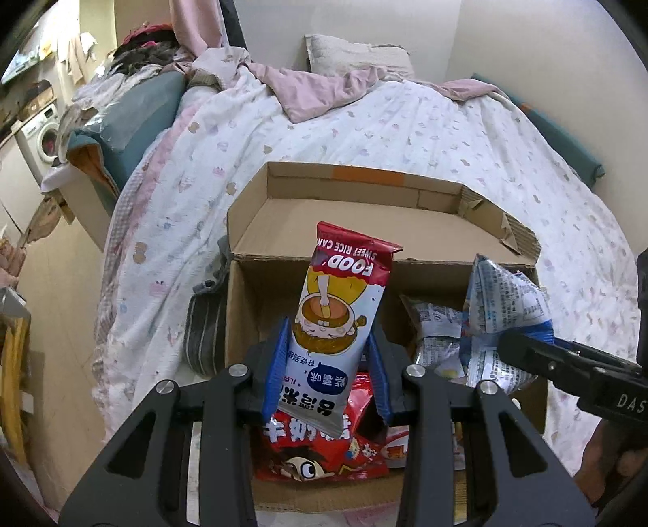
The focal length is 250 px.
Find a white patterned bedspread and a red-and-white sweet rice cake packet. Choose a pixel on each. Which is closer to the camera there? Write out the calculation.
White patterned bedspread: at (365, 134), depth ≈ 51.7 cm
Red-and-white sweet rice cake packet: at (339, 320), depth ≈ 10.4 cm
Comparison: 10.4 < 51.7
Answer: red-and-white sweet rice cake packet
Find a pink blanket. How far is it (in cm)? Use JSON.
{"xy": [324, 89], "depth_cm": 62.1}
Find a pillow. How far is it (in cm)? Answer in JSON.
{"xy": [356, 53], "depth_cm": 100.0}
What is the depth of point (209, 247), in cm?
32.3
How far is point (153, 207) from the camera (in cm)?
27.5
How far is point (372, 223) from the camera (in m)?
0.240
